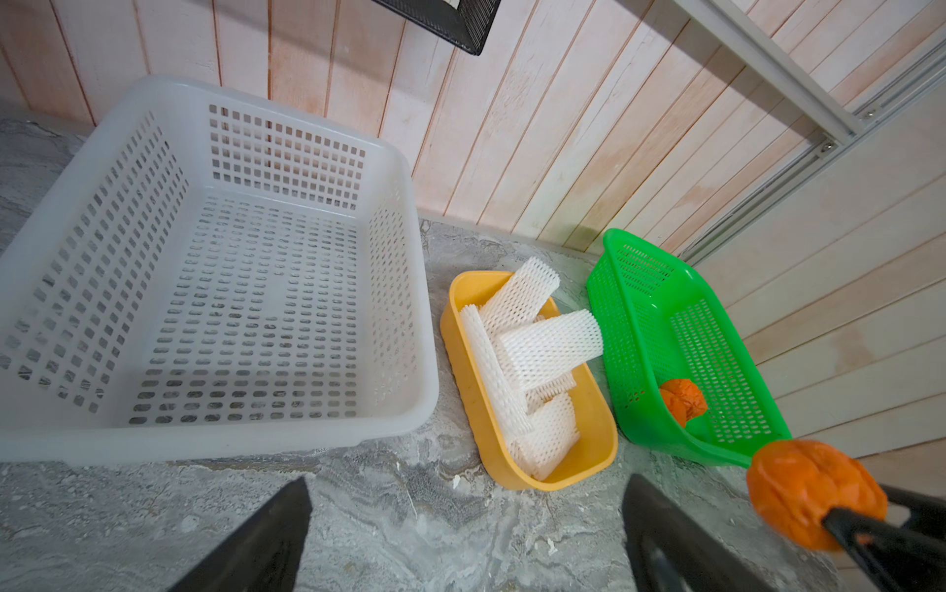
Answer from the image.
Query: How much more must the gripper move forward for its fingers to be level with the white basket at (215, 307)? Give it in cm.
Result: 22.7 centimeters
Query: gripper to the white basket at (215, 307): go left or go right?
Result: left
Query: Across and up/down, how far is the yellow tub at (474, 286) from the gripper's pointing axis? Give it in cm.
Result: 1.3 centimeters right, 9.1 centimeters down
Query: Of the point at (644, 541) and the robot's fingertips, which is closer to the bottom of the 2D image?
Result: the point at (644, 541)
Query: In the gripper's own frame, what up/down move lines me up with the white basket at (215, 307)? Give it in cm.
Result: 6.3 centimeters down
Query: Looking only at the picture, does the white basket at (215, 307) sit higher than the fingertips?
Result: yes
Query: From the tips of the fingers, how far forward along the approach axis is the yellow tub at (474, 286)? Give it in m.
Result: 0.333 meters
